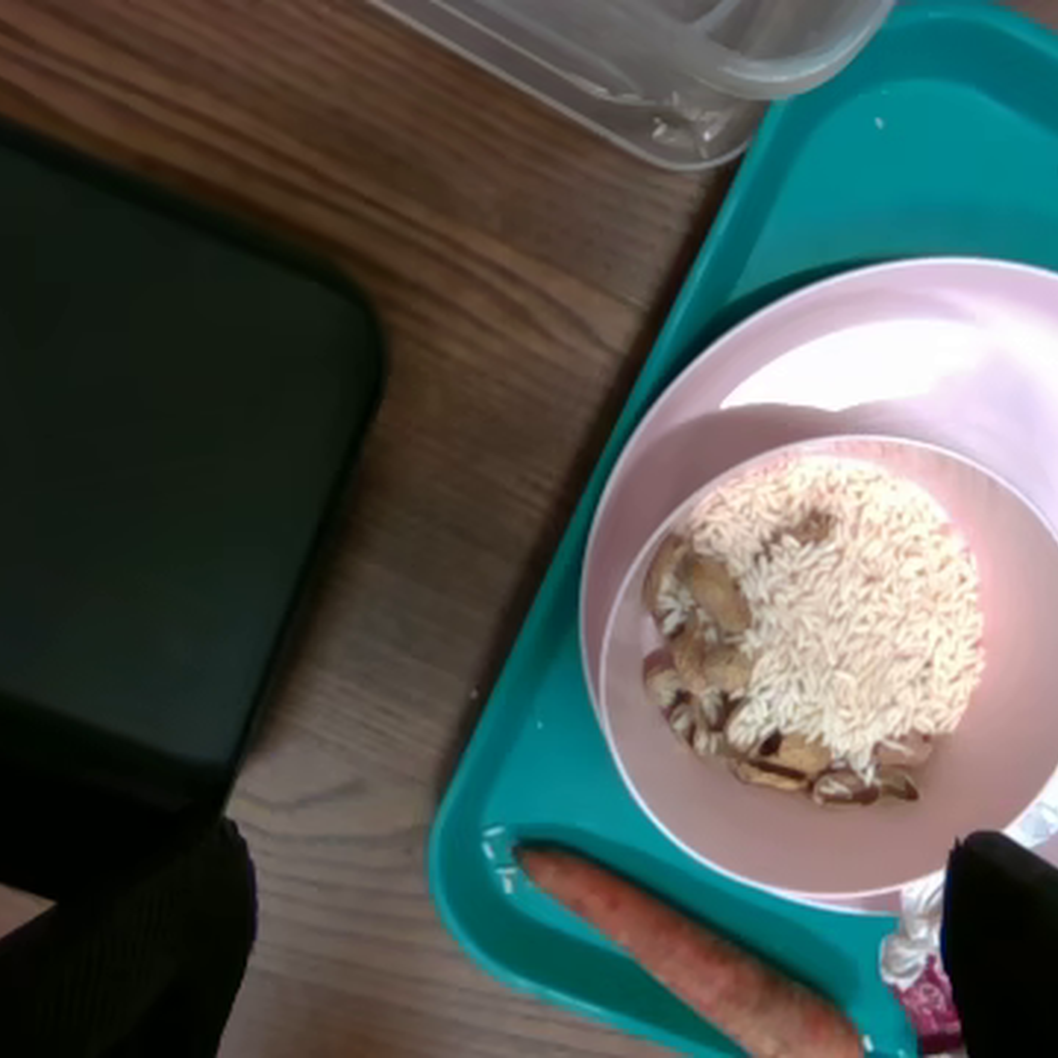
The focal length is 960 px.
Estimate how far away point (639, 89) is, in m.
0.247
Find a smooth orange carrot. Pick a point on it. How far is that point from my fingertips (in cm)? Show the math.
Where the fingertips would meet: pixel (592, 870), depth ≈ 9.5 cm
Smooth orange carrot: pixel (765, 1012), depth ≈ 28.5 cm
Forward = object depth - fingertip depth = 28.5 - 9.5 = 19.0 cm
Right of the fingertips ≈ 5.0 cm
Down from the fingertips ≈ 11.1 cm
Distance = sqrt(forward^2 + right^2 + down^2) = sqrt(19.0^2 + 5.0^2 + 11.1^2) = 22.6 cm
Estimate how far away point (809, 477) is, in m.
0.258
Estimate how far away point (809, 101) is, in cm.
23.8
